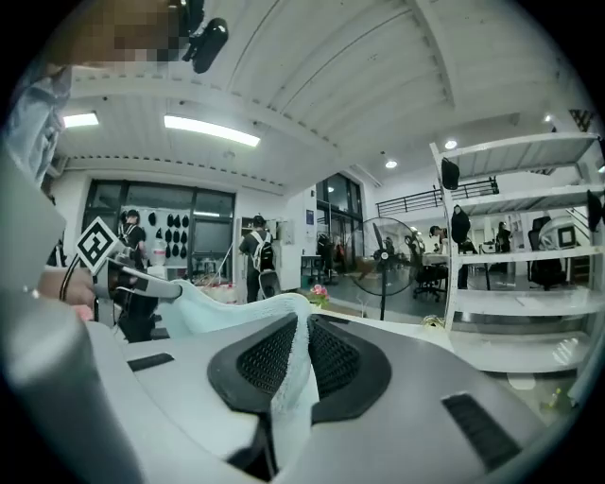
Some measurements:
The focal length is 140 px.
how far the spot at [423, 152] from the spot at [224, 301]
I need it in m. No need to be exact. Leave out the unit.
8.38

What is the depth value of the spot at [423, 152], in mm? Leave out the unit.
4302

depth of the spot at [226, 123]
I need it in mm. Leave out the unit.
1499

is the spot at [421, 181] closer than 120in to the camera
No.

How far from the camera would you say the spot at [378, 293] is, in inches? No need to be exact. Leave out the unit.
51

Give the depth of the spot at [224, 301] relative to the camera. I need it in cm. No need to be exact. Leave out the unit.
233

